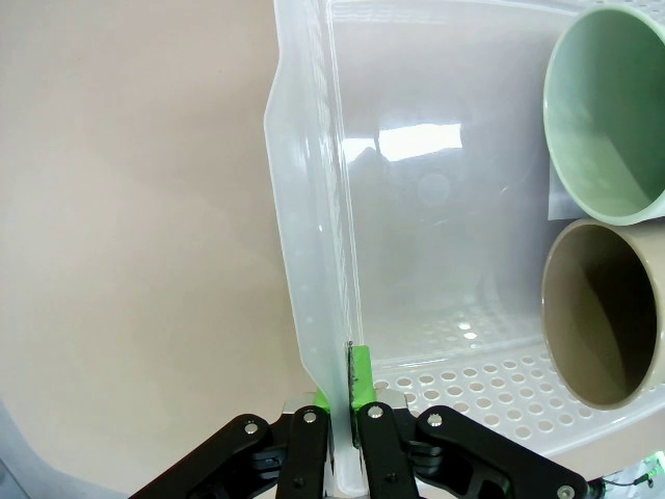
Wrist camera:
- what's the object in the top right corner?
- A light green cup
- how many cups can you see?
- There are two cups.
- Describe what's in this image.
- A black gripper with green fingertips is holding the edge of a translucent plastic basket that has two cups lying in it, on a beige surface.
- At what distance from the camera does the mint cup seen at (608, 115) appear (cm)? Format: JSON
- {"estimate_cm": 14.4}
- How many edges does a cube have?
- A cube has 12 edges.
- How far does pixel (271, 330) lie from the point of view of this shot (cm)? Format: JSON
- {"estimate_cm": 22.3}
